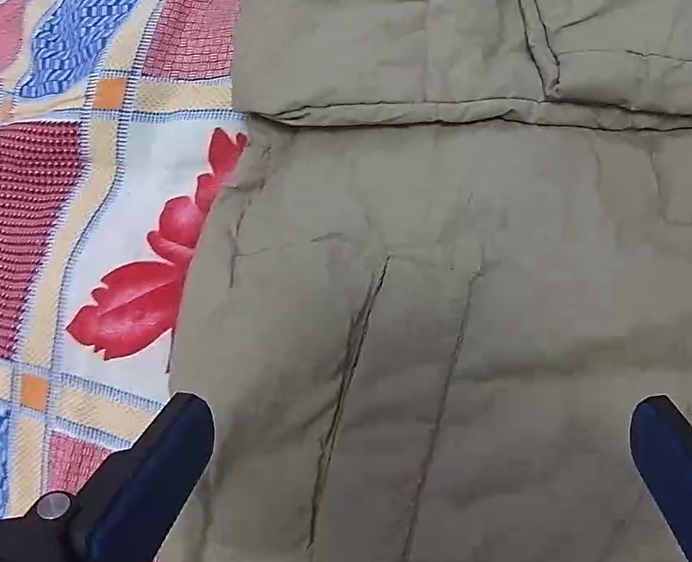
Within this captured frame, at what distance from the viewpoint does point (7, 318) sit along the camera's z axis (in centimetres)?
24.4

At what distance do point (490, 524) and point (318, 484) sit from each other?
66mm

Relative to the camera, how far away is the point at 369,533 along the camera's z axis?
0.173 metres

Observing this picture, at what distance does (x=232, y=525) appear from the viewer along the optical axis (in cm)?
18.7

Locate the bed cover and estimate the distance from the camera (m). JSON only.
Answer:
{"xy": [6, 102], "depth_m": 0.281}

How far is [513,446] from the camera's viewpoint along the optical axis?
0.170 m

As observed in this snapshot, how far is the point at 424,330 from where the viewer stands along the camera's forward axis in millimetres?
189

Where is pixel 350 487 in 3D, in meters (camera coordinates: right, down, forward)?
(0.000, 0.077, 0.179)

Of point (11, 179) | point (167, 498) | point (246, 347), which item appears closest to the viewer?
point (167, 498)

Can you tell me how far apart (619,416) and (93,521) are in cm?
17.3

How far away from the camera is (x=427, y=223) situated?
20.0 cm

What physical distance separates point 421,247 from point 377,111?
63mm

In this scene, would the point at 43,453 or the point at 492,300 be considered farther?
the point at 43,453

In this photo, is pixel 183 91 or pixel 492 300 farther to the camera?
pixel 183 91

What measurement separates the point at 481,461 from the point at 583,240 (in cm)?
9.7

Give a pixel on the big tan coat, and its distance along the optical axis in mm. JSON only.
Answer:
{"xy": [580, 309], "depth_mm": 179}

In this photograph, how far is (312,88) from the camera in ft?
0.702

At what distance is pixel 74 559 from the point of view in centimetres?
6.1

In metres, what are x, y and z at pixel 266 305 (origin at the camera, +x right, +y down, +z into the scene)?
(-0.032, 0.010, 0.203)
